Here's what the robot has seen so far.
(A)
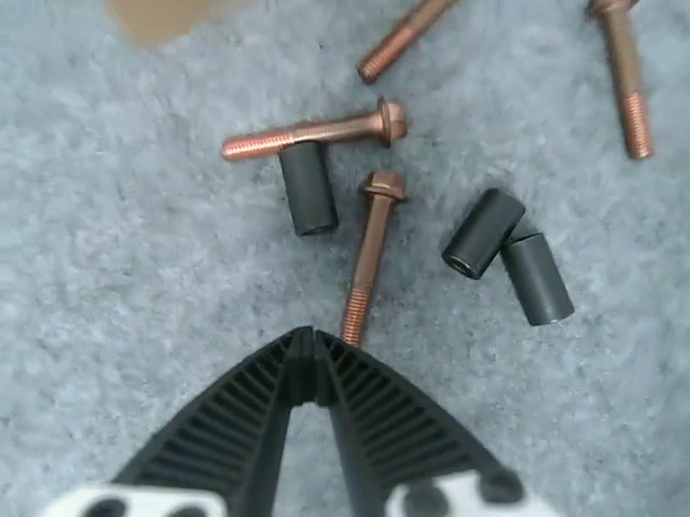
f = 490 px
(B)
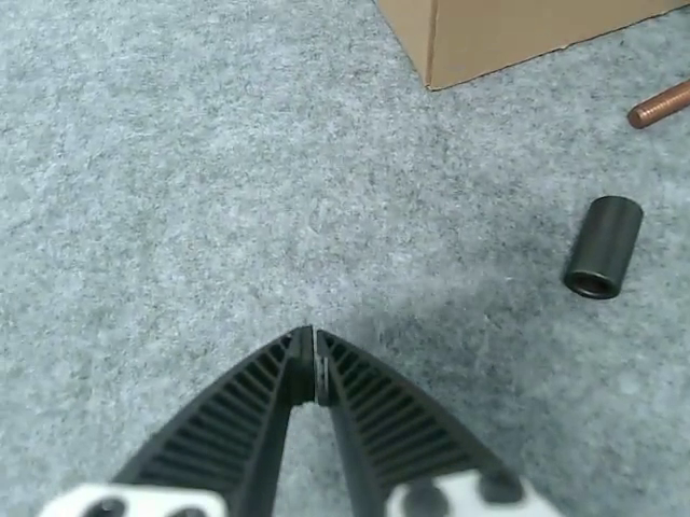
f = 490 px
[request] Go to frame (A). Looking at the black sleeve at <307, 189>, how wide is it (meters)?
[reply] 0.016
